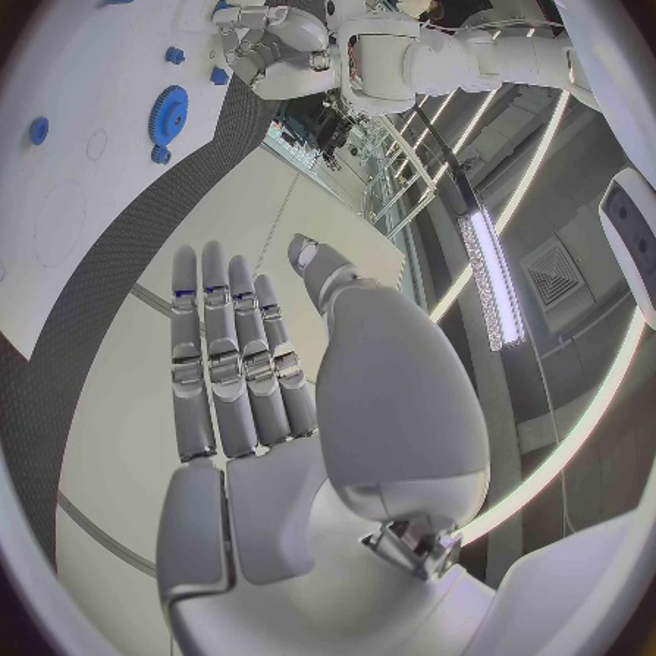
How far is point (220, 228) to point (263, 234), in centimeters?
approx 28.3cm
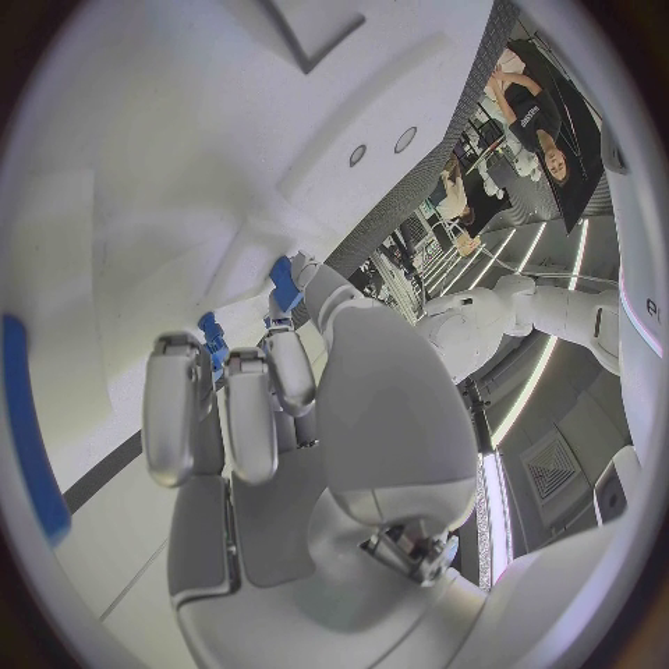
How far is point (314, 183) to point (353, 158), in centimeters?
approx 2.8cm
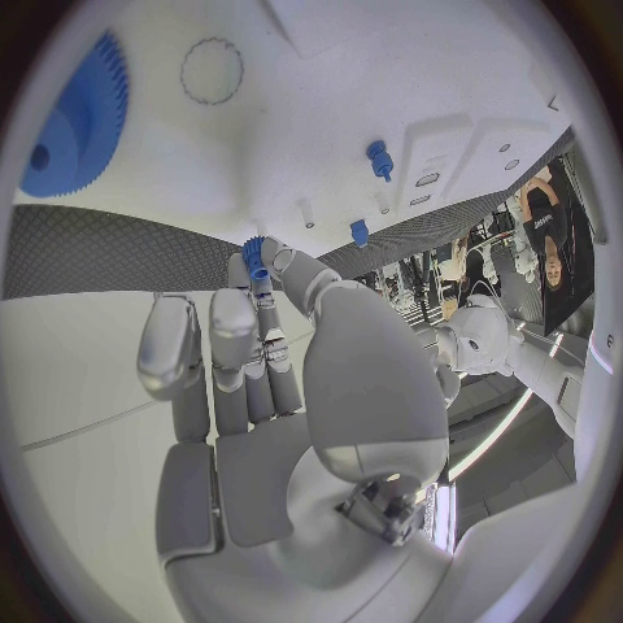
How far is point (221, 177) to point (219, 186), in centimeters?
approx 0.7cm
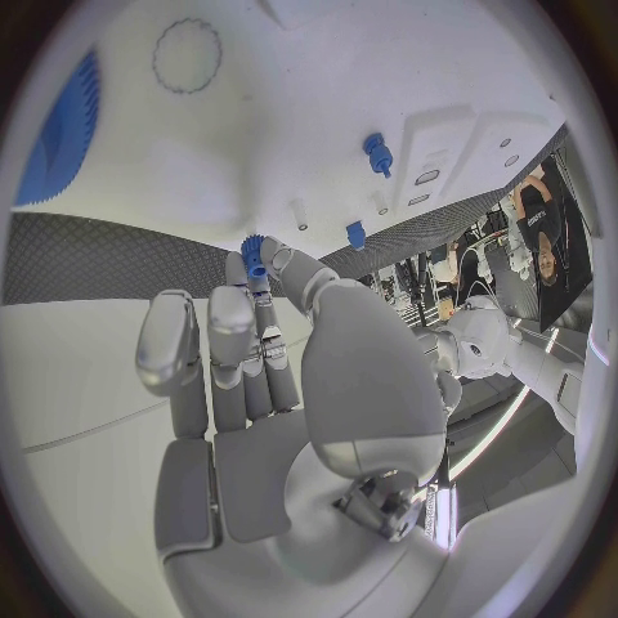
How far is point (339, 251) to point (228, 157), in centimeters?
approx 22.1cm
